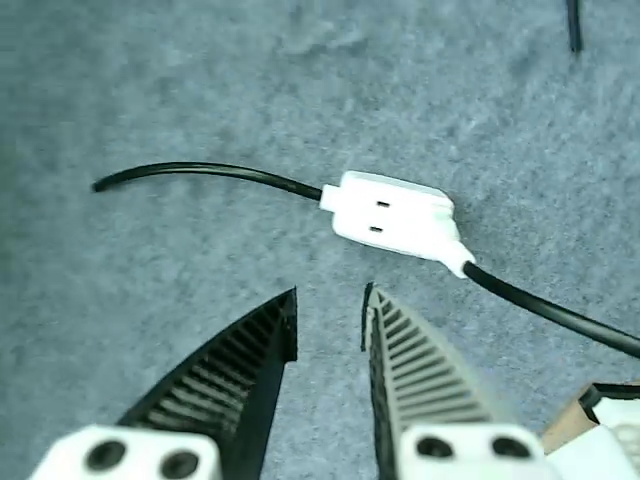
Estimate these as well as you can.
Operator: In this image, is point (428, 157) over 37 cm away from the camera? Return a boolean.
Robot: False
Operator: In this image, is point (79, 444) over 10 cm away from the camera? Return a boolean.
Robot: False
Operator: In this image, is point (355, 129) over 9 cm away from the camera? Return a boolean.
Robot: True
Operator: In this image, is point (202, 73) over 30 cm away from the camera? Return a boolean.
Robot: False
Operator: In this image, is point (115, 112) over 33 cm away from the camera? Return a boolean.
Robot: False
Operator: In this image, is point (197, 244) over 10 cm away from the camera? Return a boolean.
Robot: True
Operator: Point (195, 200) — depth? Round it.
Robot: 23 cm
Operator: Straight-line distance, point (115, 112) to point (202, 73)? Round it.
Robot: 5 cm
